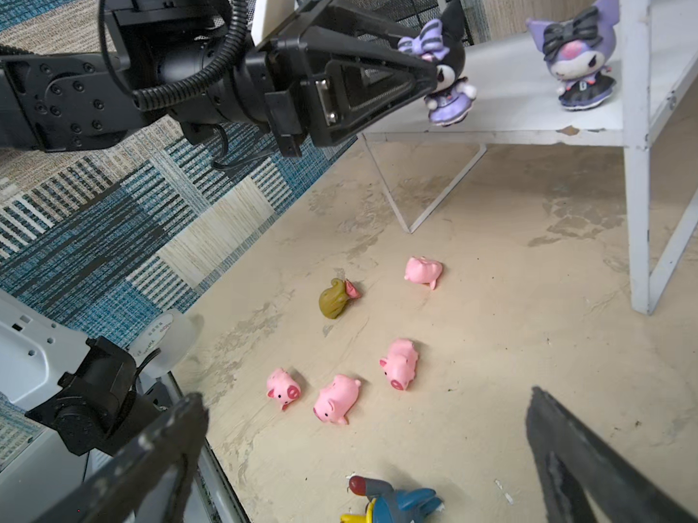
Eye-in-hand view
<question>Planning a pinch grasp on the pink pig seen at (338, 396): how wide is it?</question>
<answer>My estimate is 3.4 cm.</answer>
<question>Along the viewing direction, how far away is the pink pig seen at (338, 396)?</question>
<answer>The depth is 32.0 cm.</answer>
